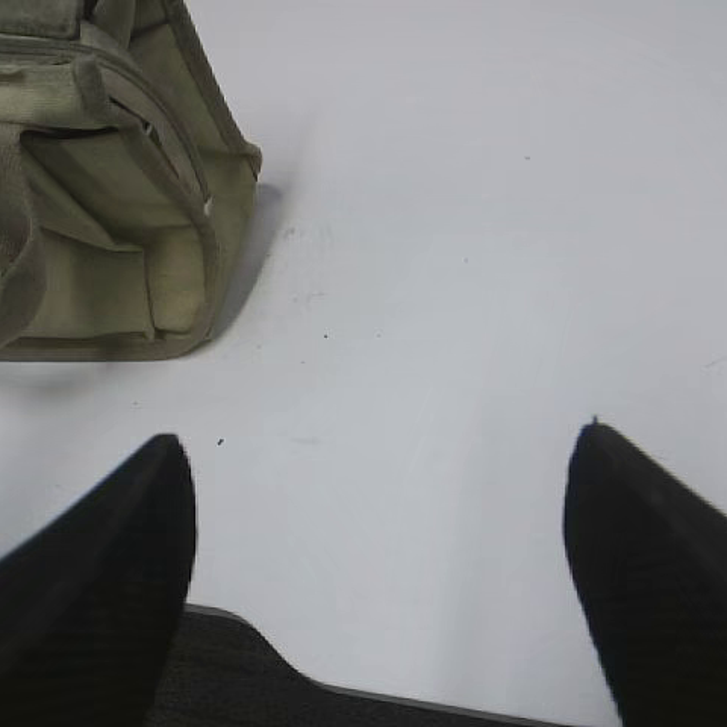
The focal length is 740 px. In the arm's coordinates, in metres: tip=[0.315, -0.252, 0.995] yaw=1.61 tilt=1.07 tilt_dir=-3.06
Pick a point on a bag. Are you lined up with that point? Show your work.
Bag: at (59, 184)
Where the gripper would land if lowered straight down: (416, 724)
Error right in the picture ≈ -0.151 m
Error up in the picture ≈ 0.210 m
Picture right, in the arm's axes = (cos(yaw), sin(yaw)) = (cos(1.61), sin(1.61)) = (-0.039, 0.999)
Picture up, in the arm's axes = (-sin(yaw), cos(yaw)) = (-0.999, -0.039)
Move = error right × picture right + error up × picture up = -0.151 × (-0.039, 0.999) + 0.210 × (-0.999, -0.039) = (-0.204, -0.159) m
Target = tip + move = (0.315, -0.252) + (-0.204, -0.159) = (0.111, -0.411) m
Distance to move = √((-0.204)² + (-0.159)²) = 0.259 m
Lined up (within 0.02 m)? 0.259 ≥ 0.02, so no
